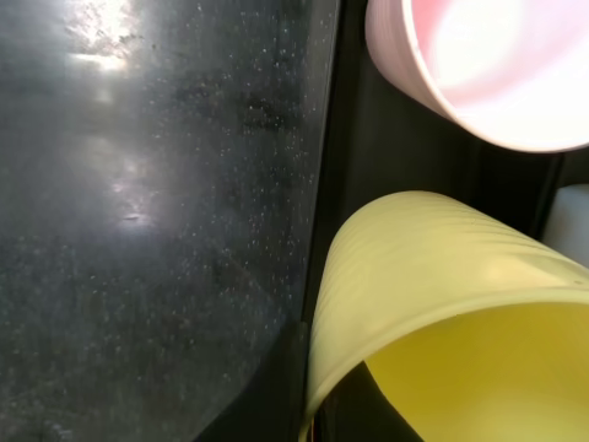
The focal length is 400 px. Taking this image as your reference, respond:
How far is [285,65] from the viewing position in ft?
0.564

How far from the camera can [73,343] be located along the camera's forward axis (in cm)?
20.9

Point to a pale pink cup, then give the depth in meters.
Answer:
(520, 62), 0.159 meters

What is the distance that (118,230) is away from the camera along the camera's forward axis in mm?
190

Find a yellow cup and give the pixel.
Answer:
(484, 306)

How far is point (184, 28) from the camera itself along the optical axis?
0.164m

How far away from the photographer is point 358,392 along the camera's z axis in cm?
7.0

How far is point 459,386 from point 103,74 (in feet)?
0.593

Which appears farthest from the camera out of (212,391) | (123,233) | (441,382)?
(212,391)

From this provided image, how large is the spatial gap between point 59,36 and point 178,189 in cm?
7.8

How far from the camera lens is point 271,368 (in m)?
0.079

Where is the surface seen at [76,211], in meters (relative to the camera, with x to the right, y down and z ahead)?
(-0.103, -0.004, 0.186)

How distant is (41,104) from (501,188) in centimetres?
21.5

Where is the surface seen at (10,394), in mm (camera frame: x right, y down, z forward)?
(-157, 96, 216)

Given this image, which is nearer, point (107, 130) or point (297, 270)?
point (107, 130)

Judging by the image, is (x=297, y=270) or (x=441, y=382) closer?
(x=441, y=382)

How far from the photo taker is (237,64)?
170 millimetres

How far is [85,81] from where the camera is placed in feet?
0.550

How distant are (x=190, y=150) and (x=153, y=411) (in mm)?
154
